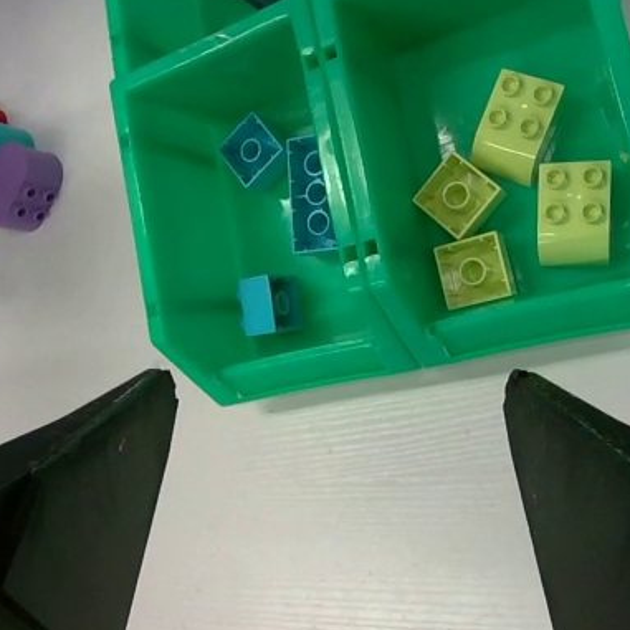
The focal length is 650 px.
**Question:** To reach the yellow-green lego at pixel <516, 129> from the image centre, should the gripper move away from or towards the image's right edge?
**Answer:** towards

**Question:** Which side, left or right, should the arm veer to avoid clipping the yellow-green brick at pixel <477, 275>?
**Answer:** left

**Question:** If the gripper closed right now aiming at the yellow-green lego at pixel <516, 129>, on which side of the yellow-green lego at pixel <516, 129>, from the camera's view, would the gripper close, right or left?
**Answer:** left

